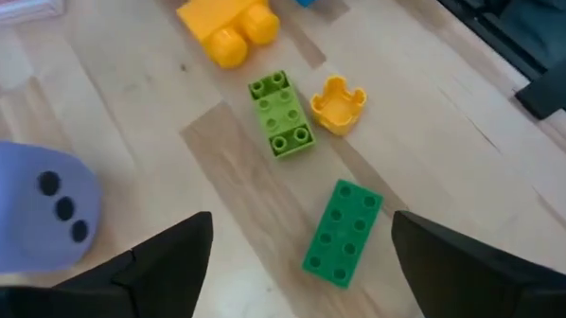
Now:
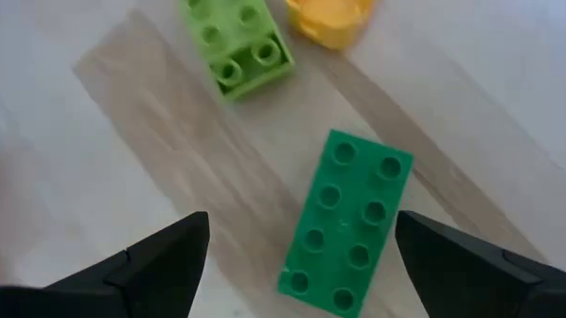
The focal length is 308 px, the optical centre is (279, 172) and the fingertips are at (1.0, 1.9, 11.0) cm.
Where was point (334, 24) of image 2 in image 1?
[338, 123]
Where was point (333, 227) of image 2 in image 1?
[336, 232]
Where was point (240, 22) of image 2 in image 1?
[288, 117]
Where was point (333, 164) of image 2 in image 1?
[339, 197]
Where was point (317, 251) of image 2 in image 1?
[327, 244]
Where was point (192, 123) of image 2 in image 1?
[250, 170]
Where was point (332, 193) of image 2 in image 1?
[337, 213]
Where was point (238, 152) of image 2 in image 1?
[277, 189]
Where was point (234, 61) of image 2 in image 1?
[283, 137]
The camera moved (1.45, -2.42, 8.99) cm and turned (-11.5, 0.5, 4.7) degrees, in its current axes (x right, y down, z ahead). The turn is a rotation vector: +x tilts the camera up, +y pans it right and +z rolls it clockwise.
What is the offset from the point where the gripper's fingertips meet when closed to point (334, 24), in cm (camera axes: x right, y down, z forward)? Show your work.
Match in image 1: (338, 123)
Lens distortion: small
With the camera's turn undone = (338, 123) rotated by (11.5, -0.5, -4.7) degrees = (331, 52)
Parallax in y = 52 - 24 = 28 px
Pixels from centre = 52 - 172 = -120 px
Depth = (focal length * move down - pixels from centre * move ahead) / parallax = (308 * (-2.42) - (-120) * 8.99) / 28 = (-745.36 - (-1078.8)) / 28 = 333.44 / 28 = 11.9 cm
Right of the camera = (x - centre x) * depth / focal length = (334 - 279) * 11.9 / 308 = 2.1 cm
Down from the camera = (y - centre y) * depth / focal length = (24 - 172) * 11.9 / 308 = -5.7 cm
From the fingertips = (right, down, depth) - fingertips = (2.1, -5.7, 11.9) - (1.0, 1.9, 11.0) = (1.1, -7.6, 0.9) cm
Between the fingers? no
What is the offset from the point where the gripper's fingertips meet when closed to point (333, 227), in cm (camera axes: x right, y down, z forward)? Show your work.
Match in image 1: (336, 232)
Lens distortion: small
With the camera's turn undone = (336, 232) rotated by (11.5, -0.5, -4.7) degrees = (334, 165)
Parallax in y = 165 - 227 = -62 px
Pixels from centre = 165 - 172 = -7 px
Depth = (focal length * move down - pixels from centre * move ahead) / parallax = (308 * (-2.42) - (-7) * 8.99) / (-62) = (-745.36 - (-62.93)) / (-62) = -682.43 / (-62) = 11.0 cm
Right of the camera = (x - centre x) * depth / focal length = (333 - 279) * 11.0 / 308 = 1.9 cm
Down from the camera = (y - centre y) * depth / focal length = (227 - 172) * 11.0 / 308 = 2.0 cm
From the fingertips = (right, down, depth) - fingertips = (1.9, 2.0, 11.0) - (1.0, 1.9, 11.0) = (0.9, 0.1, 0.0) cm
Between the fingers? yes
